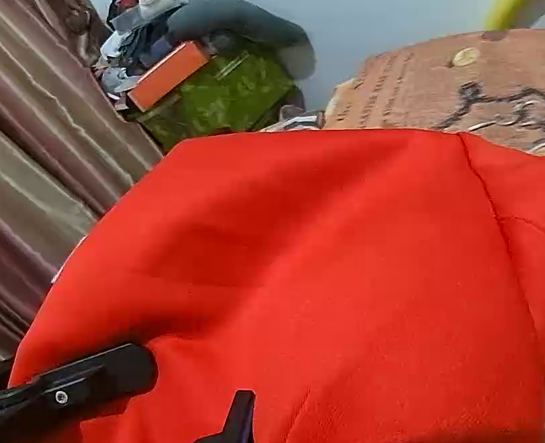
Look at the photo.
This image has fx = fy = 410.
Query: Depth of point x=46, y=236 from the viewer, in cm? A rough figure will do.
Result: 147
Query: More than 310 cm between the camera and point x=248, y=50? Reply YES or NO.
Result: NO
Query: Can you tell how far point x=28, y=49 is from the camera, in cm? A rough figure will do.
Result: 140
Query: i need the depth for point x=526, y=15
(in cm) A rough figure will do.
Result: 87
